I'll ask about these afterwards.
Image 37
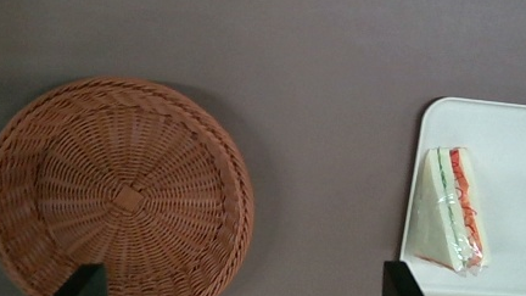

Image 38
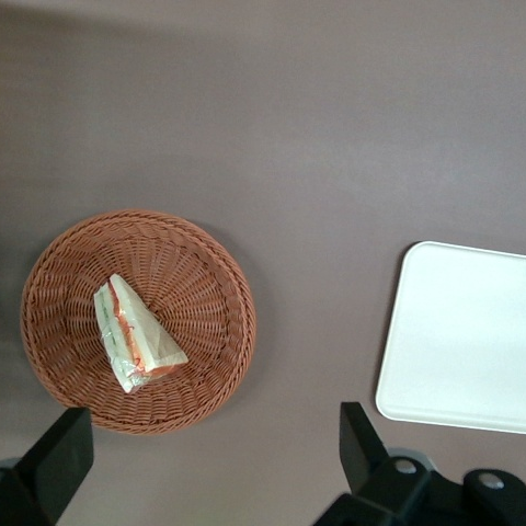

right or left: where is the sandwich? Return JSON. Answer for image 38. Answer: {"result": "left"}
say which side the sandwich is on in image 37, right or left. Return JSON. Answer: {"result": "right"}
